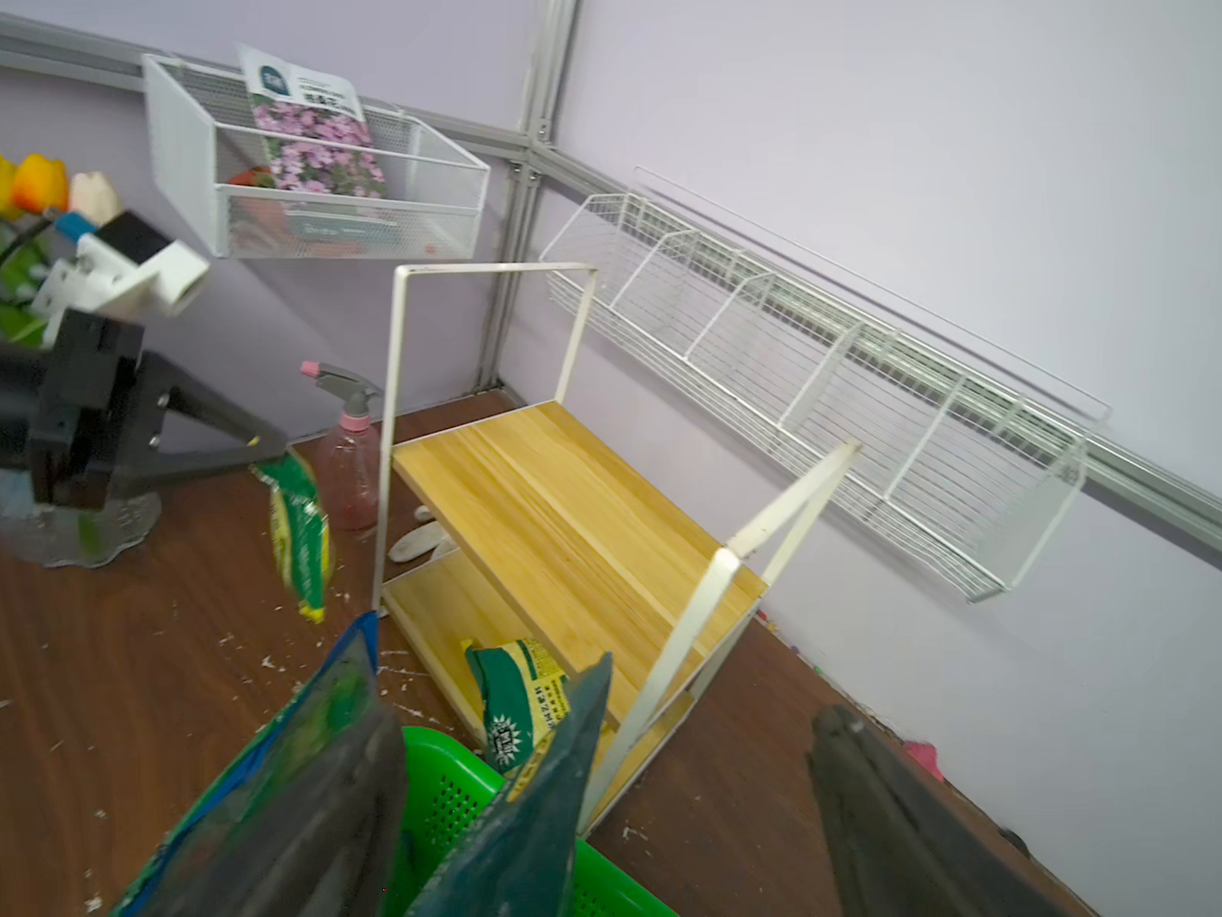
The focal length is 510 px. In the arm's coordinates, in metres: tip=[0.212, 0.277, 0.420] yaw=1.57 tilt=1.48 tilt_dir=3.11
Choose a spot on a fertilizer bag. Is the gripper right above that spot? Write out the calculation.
Fertilizer bag: pixel (300, 533)
Going straight down, the gripper lands: below the image
Offset right in the image ≈ -0.135 m
Offset up in the image ≈ 0.170 m
Image right, in the arm's axes = (cos(yaw), sin(yaw)) = (cos(1.57), sin(1.57)) = (0.001, 1.000)
Image up, in the arm's axes = (-sin(yaw), cos(yaw)) = (-1.000, 0.001)
Move = offset right × image right + offset up × image up = -0.135 × (0.001, 1.000) + 0.170 × (-1.000, 0.001) = (-0.170, -0.135) m
New position = tip + move = (0.212, 0.277) + (-0.170, -0.135) = (0.042, 0.142) m
Length of the move = √((-0.170)² + (-0.135)²) = 0.217 m
Lined up (within 0.02 m)? 0.217 ≥ 0.02, so no
